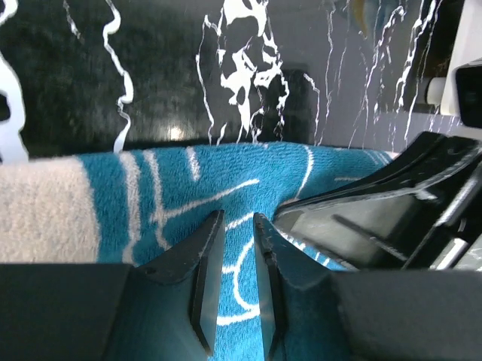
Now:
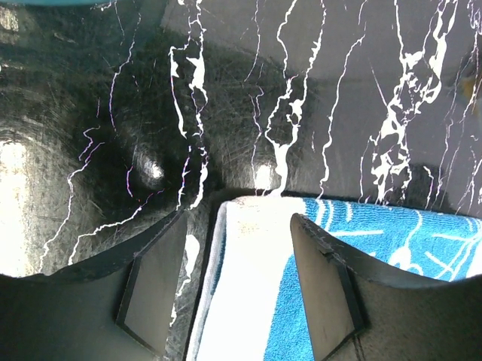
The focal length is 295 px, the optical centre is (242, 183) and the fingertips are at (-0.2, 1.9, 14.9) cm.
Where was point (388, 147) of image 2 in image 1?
[244, 41]
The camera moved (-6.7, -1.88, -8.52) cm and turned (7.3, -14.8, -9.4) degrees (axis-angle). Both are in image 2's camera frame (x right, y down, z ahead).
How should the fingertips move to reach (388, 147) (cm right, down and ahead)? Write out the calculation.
In image 1: (244, 41)
Lens distortion: small
Corrected for the turn = (244, 41) rotated by (-7.3, 14.8, 9.4) degrees = (340, 88)
Parallax in y = 88 - 147 = -59 px
Pixels from centre = 88 - 183 = -95 px
Depth = (focal length * move down - pixels from centre * move ahead) / parallax = (295 * (-1.88) - (-95) * (-8.52)) / (-59) = (-554.6 - 809.4) / (-59) = -1364 / (-59) = 23.1 cm
Right of the camera ≈ 11.6 cm
Down from the camera ≈ -2.8 cm
From the fingertips = (right, down, depth) - fingertips = (11.6, -2.8, 23.1) - (-0.2, 1.9, 14.9) = (11.8, -4.7, 8.2) cm
Between the fingers? no
